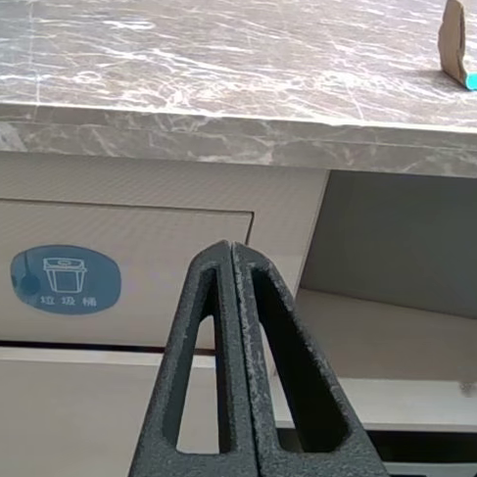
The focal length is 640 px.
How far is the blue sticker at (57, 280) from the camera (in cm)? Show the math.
Actual size ~ 10.2 cm
Endpoints: (12, 280), (120, 280)
Size in the image = 120 - 12 = 108 px
Depth = focal length * actual size / size in the image = 640 * 10.2 / 108 = 60.4 cm
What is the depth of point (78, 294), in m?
0.616
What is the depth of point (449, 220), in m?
0.785
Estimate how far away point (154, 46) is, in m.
0.492
